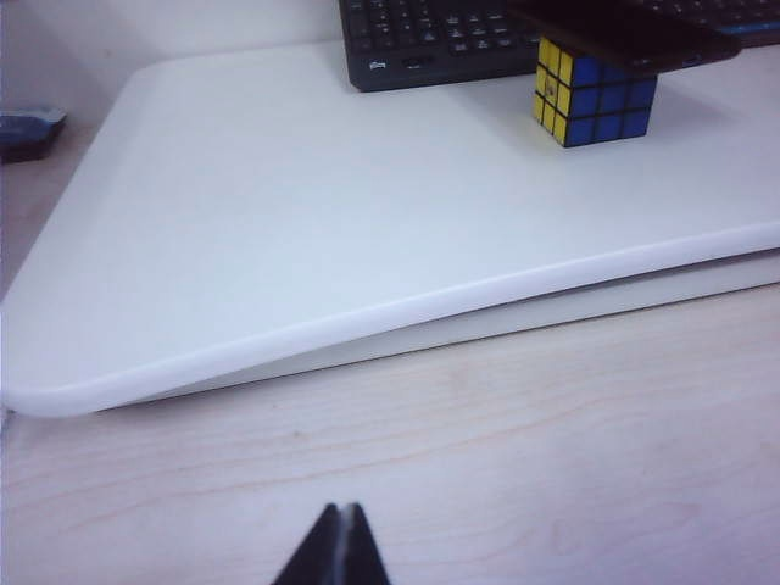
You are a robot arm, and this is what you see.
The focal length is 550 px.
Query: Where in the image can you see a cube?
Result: column 594, row 100
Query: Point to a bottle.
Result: not found
